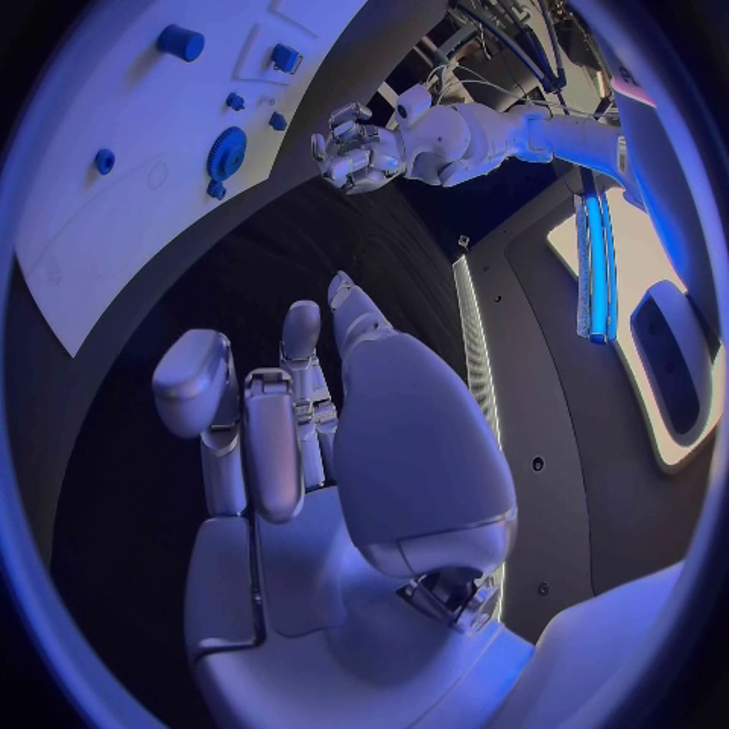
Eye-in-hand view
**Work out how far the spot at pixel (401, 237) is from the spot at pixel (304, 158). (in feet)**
About 4.9 ft

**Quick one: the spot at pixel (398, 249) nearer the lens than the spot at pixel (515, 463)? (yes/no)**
No

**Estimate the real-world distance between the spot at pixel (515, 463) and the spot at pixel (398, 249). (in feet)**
About 5.1 ft

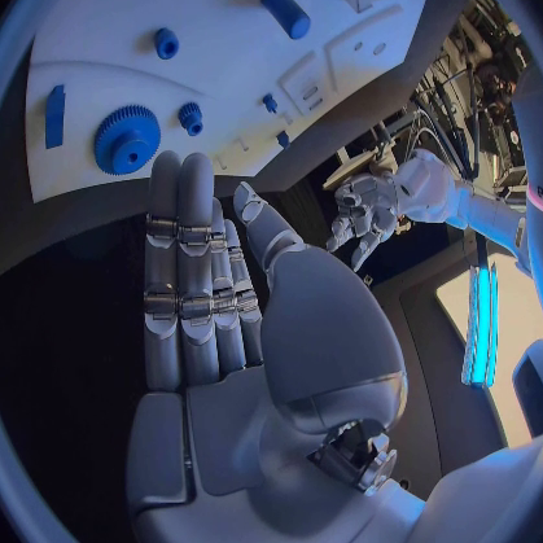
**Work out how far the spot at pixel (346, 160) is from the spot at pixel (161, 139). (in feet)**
About 5.4 ft

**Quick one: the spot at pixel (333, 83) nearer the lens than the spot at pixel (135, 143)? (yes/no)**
No

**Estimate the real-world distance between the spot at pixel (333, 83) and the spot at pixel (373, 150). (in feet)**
About 4.9 ft

